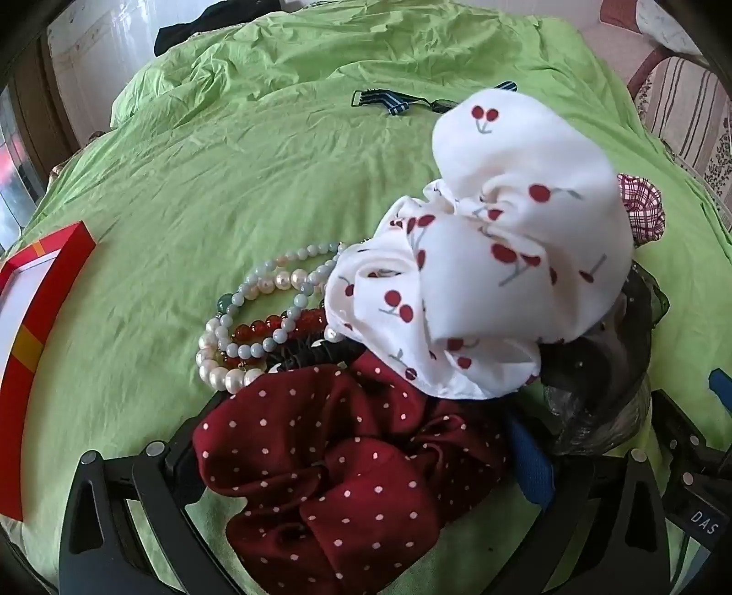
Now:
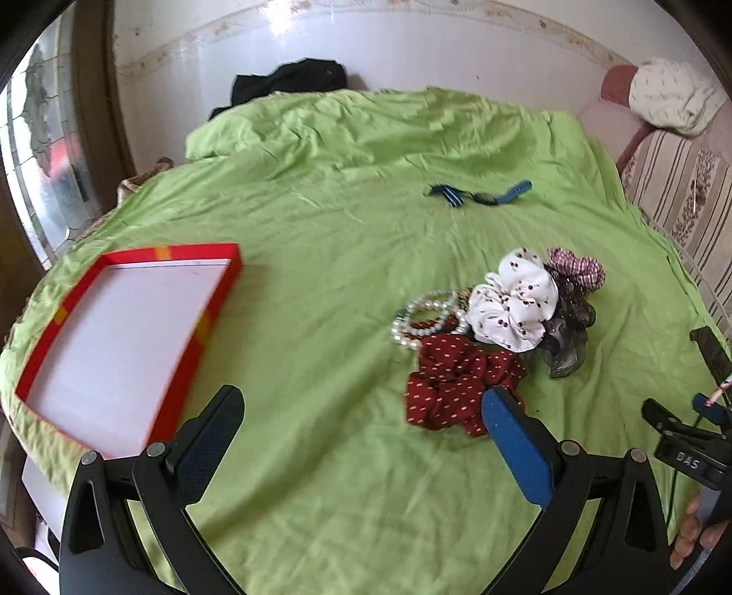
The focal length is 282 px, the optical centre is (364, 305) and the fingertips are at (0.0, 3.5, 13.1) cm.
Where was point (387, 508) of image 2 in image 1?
out of view
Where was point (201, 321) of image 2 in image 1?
[20, 343]
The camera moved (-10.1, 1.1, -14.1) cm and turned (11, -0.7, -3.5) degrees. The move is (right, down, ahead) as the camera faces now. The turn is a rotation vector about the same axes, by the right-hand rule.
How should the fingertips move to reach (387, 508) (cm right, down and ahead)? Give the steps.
In image 1: out of view, so can't triangulate
Depth by eye: about 13.8 cm
Right of the camera: about 1.4 cm
Down from the camera: about 12.2 cm
From the fingertips = (right, down, depth) - fingertips = (1.4, 12.2, 13.8) - (0.0, 3.5, 13.1) = (1.4, 8.7, 0.7) cm
Between the fingers? no
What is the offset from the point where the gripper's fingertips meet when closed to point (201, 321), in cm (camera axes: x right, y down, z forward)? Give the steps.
In image 1: (20, 343)
Lens distortion: too large to triangulate
Depth by eye: about 21.9 cm
Right of the camera: about -14.3 cm
Down from the camera: about 1.4 cm
From the fingertips = (right, down, depth) - fingertips = (-14.3, 1.4, 21.9) - (0.0, 3.5, 13.1) = (-14.3, -2.1, 8.8) cm
Between the fingers? no
